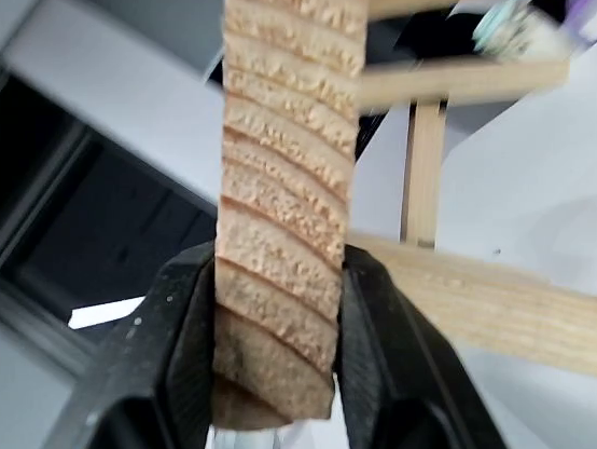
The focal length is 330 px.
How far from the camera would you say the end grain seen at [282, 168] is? 7.6 cm.
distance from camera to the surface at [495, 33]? 59.5 cm.
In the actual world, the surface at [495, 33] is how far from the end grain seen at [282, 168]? 70.2 cm.
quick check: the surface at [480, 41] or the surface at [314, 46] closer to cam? The surface at [314, 46].
